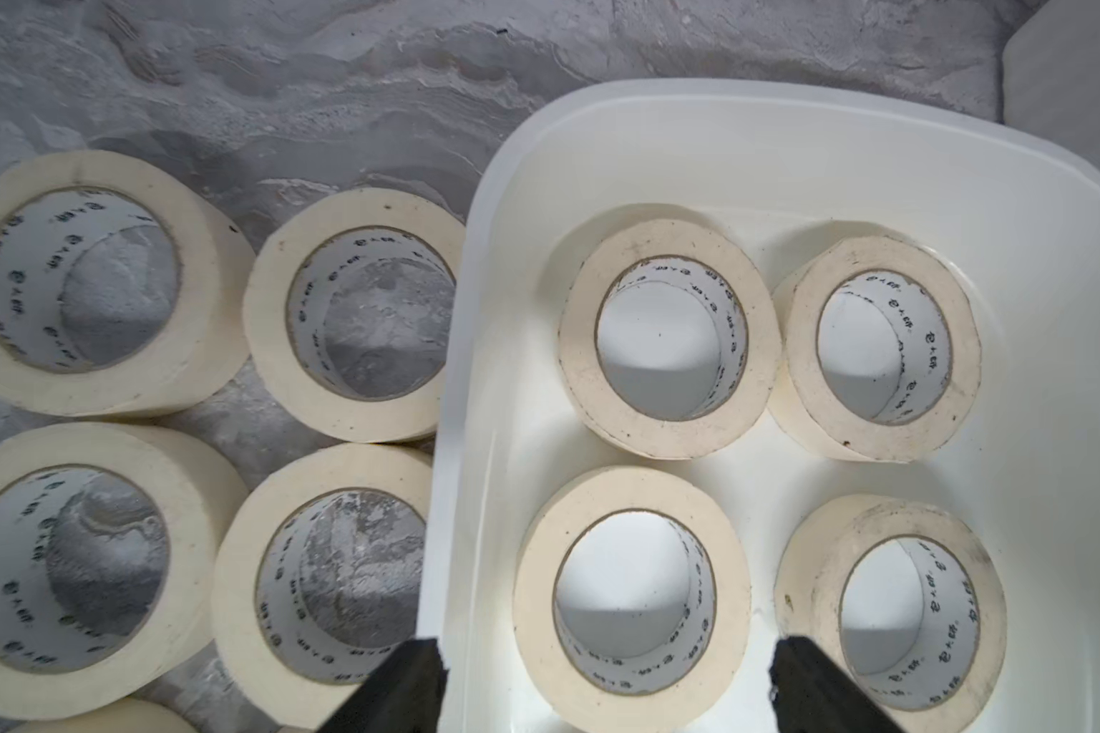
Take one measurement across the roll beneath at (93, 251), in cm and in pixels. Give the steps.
Real span: about 11.4 cm
Opposite edges: (82, 416), (100, 151)
Apparent span = sqrt((100 - 82)^2 + (416 - 151)^2) = 266 px
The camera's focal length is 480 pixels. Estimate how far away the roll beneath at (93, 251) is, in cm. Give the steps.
Distance = focal length * real span / apparent span = 480 * 11.4 / 266 = 20.6 cm
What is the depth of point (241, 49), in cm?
26.9
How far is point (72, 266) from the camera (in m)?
0.246
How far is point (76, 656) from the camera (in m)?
0.212
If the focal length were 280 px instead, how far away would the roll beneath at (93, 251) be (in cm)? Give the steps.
Distance = focal length * real span / apparent span = 280 * 11.4 / 266 = 12.0 cm
